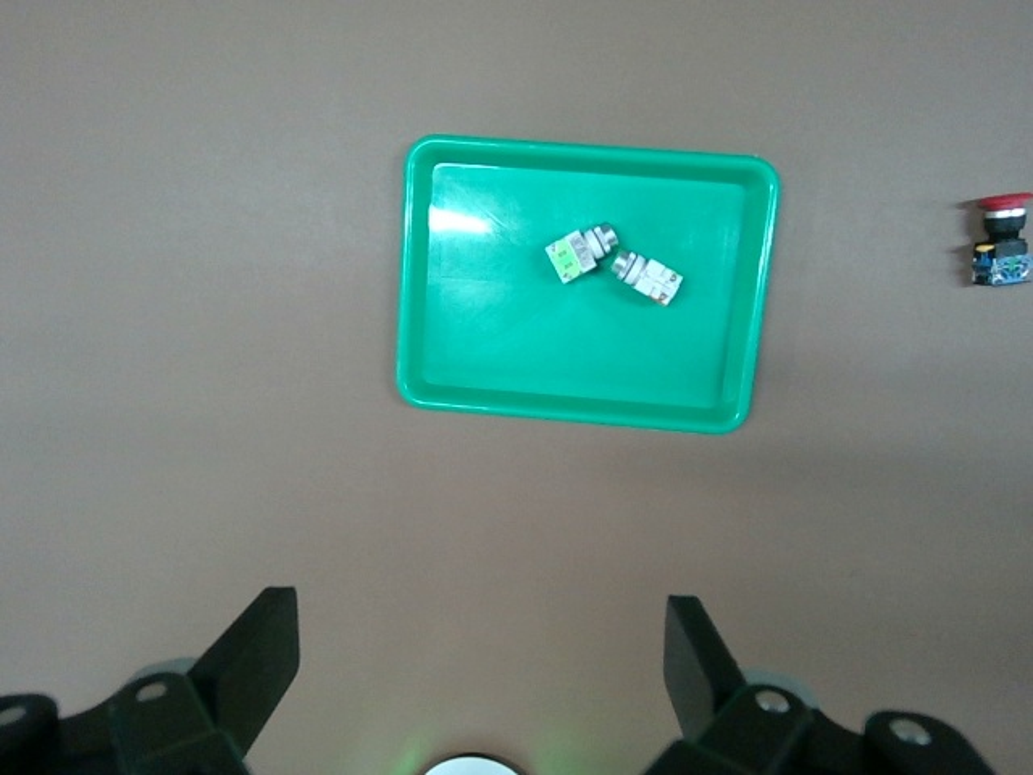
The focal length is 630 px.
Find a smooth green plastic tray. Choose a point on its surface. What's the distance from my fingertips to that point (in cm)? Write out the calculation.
Where the fingertips would meet: pixel (482, 631), depth: about 16.4 cm
Smooth green plastic tray: pixel (496, 338), depth: about 61.6 cm
Ahead = object depth - fingertip depth = 61.6 - 16.4 = 45.2 cm
Right of the fingertips: about -1.5 cm
Down from the fingertips: about -11.7 cm
Distance = sqrt(ahead^2 + right^2 + down^2) = sqrt(45.2^2 + (-1.5)^2 + (-11.7)^2) = 46.7 cm
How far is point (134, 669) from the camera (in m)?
0.707
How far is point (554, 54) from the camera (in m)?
0.565
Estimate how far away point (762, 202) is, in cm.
56.1
